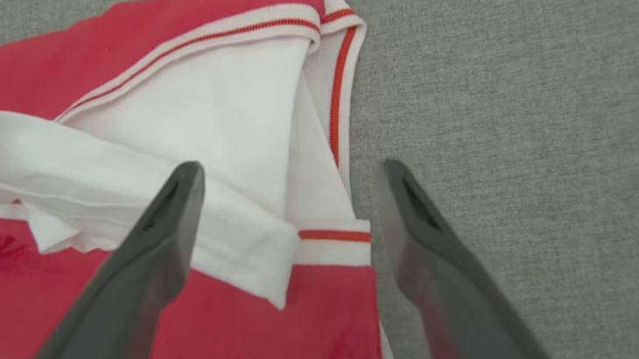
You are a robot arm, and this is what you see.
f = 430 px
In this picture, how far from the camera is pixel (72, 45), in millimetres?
175 mm.
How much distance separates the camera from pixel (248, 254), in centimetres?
14.1 cm.
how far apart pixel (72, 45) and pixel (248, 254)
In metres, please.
0.124 m.
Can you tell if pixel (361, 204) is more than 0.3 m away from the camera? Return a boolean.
False
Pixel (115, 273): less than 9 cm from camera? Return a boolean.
True
